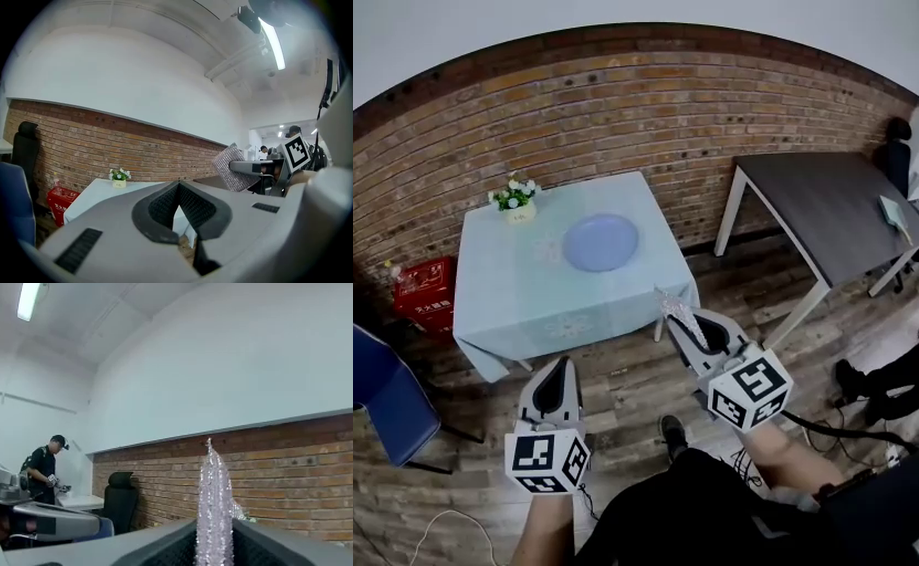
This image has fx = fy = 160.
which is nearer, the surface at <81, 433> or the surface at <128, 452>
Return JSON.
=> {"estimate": "surface at <128, 452>"}
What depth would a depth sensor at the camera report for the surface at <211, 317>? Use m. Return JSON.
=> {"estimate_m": 1.29}
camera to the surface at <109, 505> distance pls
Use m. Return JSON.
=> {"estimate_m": 1.60}
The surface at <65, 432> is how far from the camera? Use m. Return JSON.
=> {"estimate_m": 2.73}
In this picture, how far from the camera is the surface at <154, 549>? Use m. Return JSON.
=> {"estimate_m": 0.06}
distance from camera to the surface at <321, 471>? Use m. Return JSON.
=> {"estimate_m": 0.62}
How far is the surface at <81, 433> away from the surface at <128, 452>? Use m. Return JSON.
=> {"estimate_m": 1.47}
